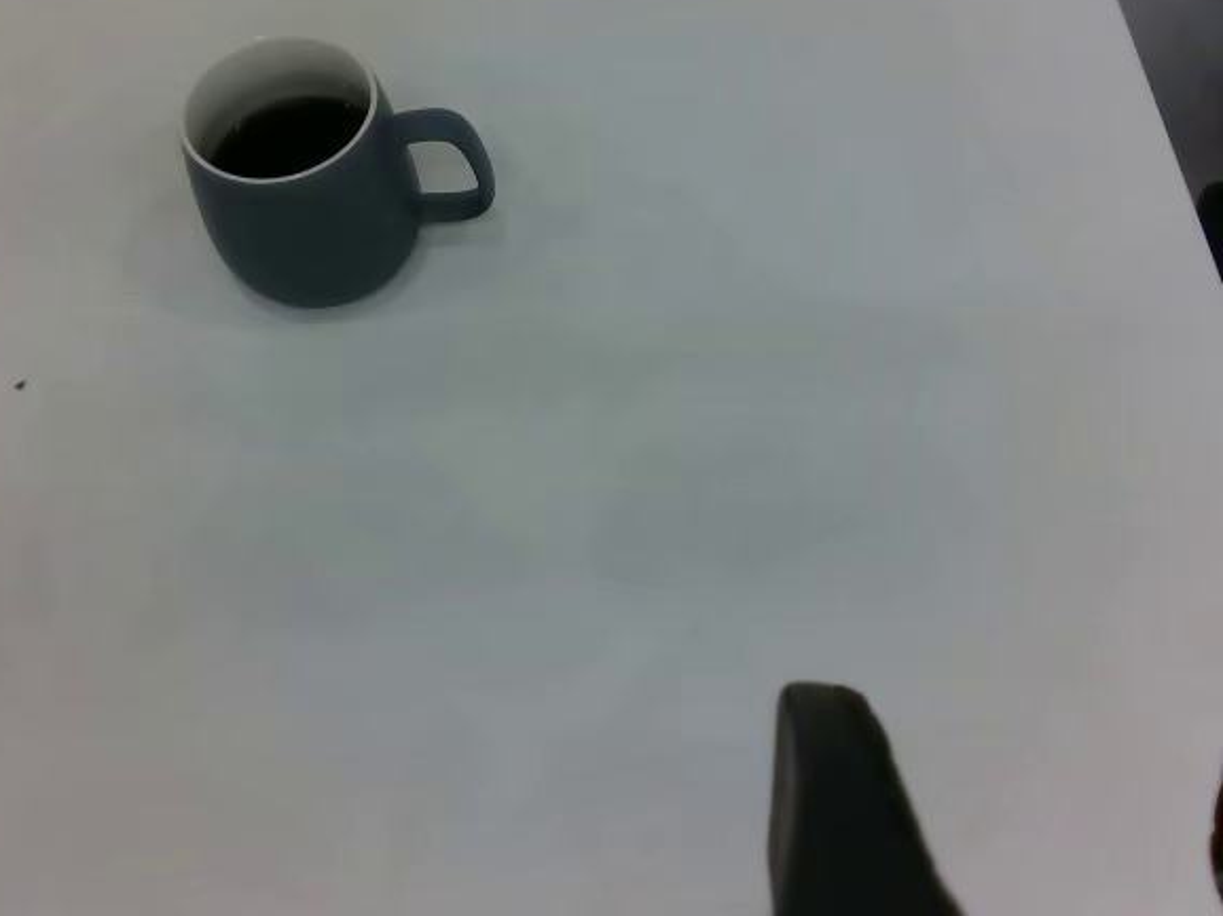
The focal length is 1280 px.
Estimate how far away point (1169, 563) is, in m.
0.501
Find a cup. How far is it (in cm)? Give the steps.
Pixel: (303, 227)
Edges: (243, 49), (401, 267)
Apparent size = √((401 - 243)² + (267 - 49)²) = 269 px
Actual size ≈ 11.3 cm
Depth = focal length × actual size / apparent size = 1280 × 11.3 / 269 = 53.8 cm
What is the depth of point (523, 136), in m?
0.615
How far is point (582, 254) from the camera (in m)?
0.581
